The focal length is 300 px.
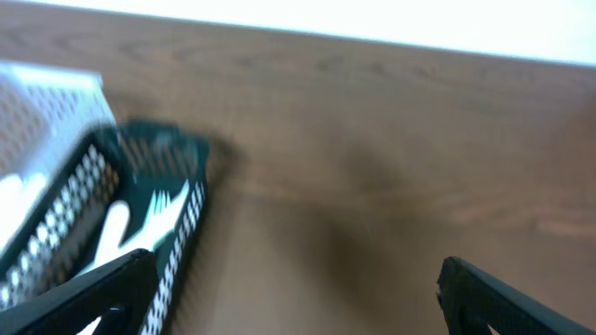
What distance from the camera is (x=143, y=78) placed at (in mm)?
469

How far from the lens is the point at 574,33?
1.642 feet

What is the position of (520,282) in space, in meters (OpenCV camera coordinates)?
(0.244, 0.126, 0.325)

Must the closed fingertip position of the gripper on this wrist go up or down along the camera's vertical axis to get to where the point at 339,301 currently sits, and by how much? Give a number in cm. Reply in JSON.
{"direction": "down", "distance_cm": 10.3}

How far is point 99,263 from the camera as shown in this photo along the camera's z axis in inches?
11.69

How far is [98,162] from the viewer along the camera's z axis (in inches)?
12.32

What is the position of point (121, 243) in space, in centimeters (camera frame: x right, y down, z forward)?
(-18.2, 8.1, 31.4)

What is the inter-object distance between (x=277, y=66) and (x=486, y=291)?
477 mm

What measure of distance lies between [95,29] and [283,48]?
33.8cm

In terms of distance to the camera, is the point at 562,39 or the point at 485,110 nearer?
the point at 485,110

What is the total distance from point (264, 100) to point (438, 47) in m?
0.343

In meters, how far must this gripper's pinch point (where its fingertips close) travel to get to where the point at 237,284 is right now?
0.239

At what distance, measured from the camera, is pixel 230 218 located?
349 mm

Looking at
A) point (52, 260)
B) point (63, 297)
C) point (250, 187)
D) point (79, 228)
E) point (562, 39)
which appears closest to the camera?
point (63, 297)

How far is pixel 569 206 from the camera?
0.381 meters

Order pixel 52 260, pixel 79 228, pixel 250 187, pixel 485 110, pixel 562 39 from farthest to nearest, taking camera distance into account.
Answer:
pixel 562 39 > pixel 485 110 > pixel 250 187 > pixel 79 228 > pixel 52 260

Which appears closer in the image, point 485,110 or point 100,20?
point 485,110

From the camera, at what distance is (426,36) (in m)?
0.533

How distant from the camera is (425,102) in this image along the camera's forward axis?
1.547ft

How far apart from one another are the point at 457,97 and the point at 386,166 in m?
0.196

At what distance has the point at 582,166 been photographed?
0.419 m

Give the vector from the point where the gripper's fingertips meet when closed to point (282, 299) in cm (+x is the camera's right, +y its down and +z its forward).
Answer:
(-1.3, 9.9, 20.9)

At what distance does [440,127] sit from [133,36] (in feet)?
1.743

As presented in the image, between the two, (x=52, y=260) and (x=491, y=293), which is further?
(x=52, y=260)

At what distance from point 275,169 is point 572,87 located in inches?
20.96

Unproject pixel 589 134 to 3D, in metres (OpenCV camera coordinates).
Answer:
(0.445, -0.048, 0.453)

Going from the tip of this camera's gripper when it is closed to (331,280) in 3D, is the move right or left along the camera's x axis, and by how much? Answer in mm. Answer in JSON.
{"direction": "right", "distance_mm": 38}
